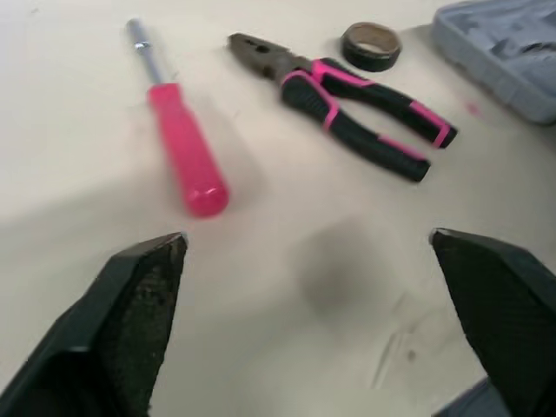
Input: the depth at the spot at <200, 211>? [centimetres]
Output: 14.7 centimetres.
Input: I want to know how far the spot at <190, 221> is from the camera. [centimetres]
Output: The spot at <190, 221> sits about 15.1 centimetres away.
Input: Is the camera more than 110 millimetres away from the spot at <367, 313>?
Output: Yes
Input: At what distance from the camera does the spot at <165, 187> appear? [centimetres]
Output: Approximately 15.7 centimetres.
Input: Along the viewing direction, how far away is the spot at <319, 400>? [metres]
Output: 0.123 metres or so.
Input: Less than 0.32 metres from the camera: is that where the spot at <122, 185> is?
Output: Yes
